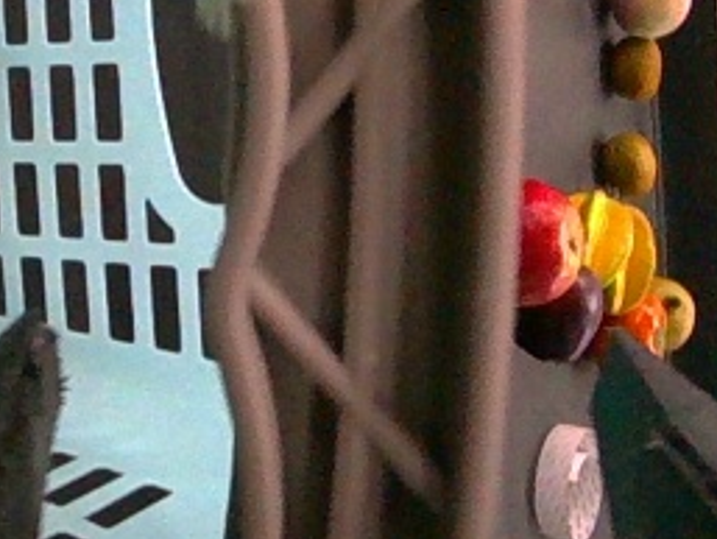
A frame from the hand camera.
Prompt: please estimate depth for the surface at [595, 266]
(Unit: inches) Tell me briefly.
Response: Around 39.5 inches.

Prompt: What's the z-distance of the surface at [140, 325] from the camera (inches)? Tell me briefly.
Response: About 12.2 inches from the camera.

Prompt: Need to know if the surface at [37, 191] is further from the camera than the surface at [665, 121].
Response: no

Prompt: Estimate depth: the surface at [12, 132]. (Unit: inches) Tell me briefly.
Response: Approximately 12.2 inches.

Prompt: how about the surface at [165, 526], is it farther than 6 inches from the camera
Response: yes

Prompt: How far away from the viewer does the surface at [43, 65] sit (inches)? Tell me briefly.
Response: Approximately 11.9 inches.

